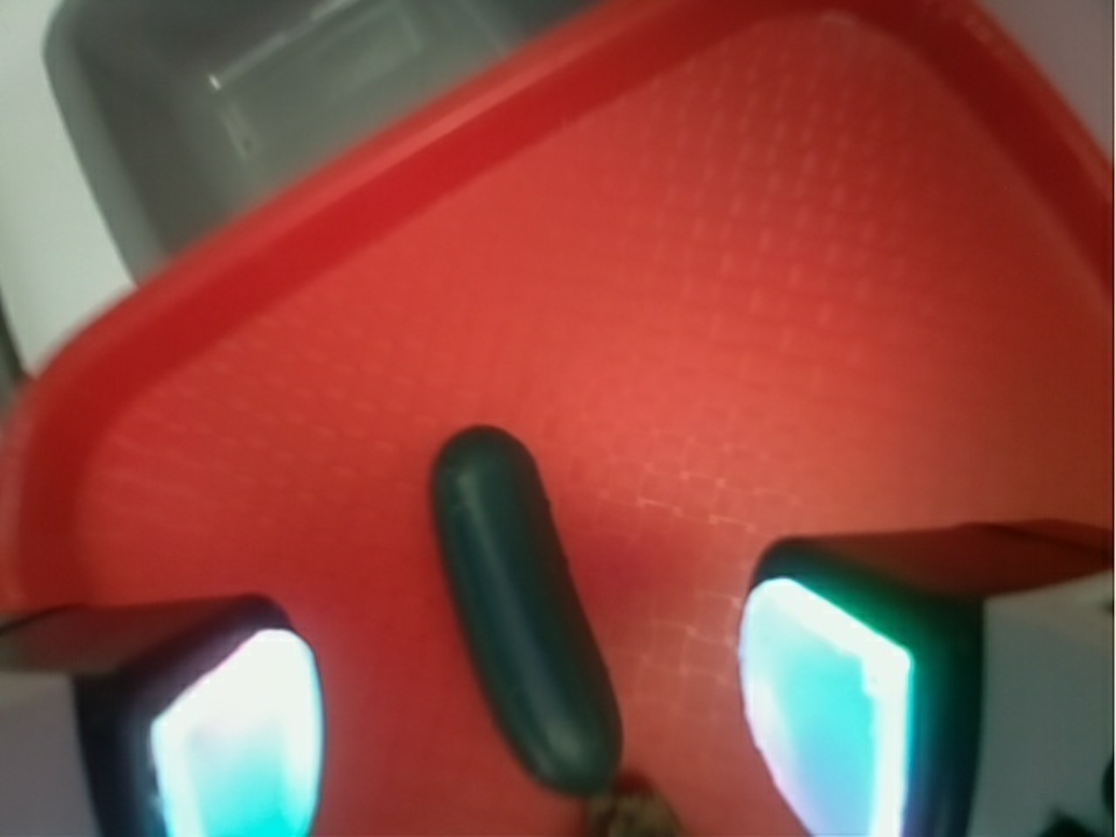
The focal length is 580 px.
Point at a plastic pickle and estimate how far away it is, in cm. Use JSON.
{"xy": [518, 604], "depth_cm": 10.8}
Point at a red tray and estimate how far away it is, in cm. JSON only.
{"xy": [785, 260], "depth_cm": 13.6}
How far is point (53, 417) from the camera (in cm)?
13.5
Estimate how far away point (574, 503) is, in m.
0.131
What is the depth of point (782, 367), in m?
0.132
